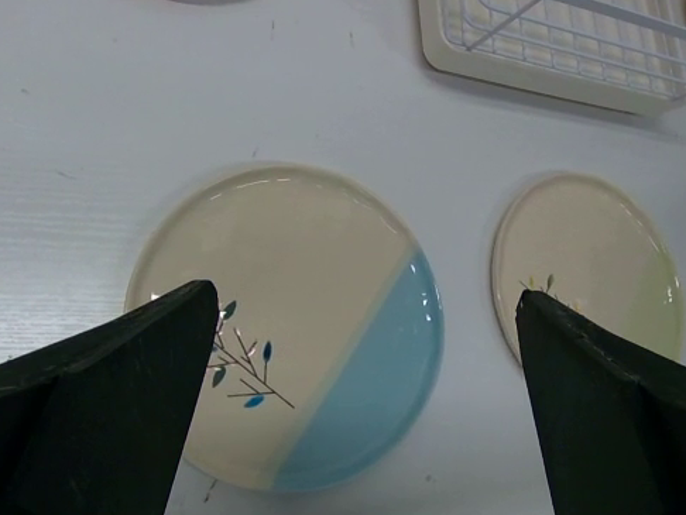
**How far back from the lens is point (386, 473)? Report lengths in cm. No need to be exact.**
37 cm

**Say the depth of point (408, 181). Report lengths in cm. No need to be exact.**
42 cm

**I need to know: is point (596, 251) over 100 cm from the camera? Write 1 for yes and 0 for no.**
0

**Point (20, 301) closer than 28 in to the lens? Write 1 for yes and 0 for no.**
1

